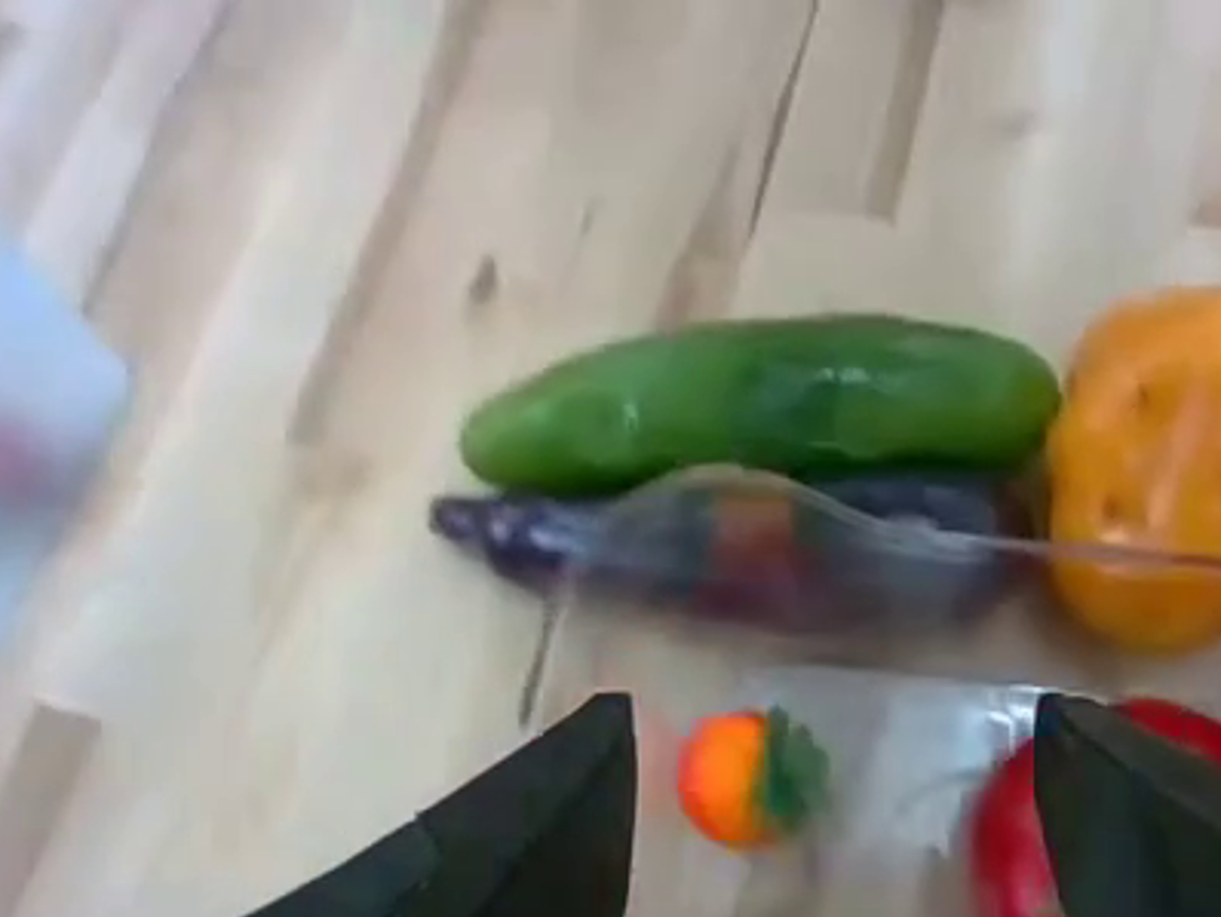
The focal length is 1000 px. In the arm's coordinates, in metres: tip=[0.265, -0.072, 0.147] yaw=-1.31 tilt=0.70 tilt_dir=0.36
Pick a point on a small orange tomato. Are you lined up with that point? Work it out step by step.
Small orange tomato: pixel (747, 777)
Spot straight below the gripper: (839, 840)
Offset right in the picture: about -0.022 m
Offset up in the picture: about 0.012 m
Picture right, in the arm's axes = (cos(yaw), sin(yaw)) = (cos(-1.31), sin(-1.31)) = (0.258, -0.966)
Picture up, in the arm's axes = (-sin(yaw), cos(yaw)) = (0.966, 0.258)
Move = offset right * picture right + offset up * picture up = -0.022 * (0.258, -0.966) + 0.012 * (0.966, 0.258) = (0.006, 0.024) m
Target = tip + move = (0.265, -0.072) + (0.006, 0.024) = (0.271, -0.048) m
Length of the move = sqrt(0.006^2 + 0.024^2) = 0.025 m
Lined up (within 0.02 m)? 0.025 >= 0.02, so no
